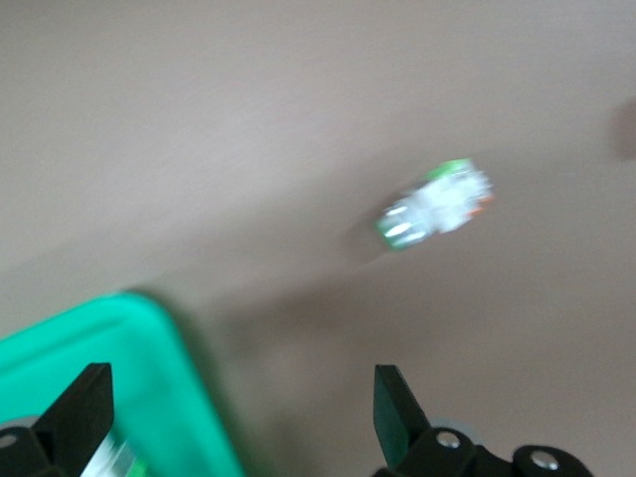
- Does reaching the whitish button at column 108, row 456 mean moving the hand left or right?
- left
- How far off is the whitish button at column 108, row 456 from whoever took this picture (cm)?
- 28.6 centimeters
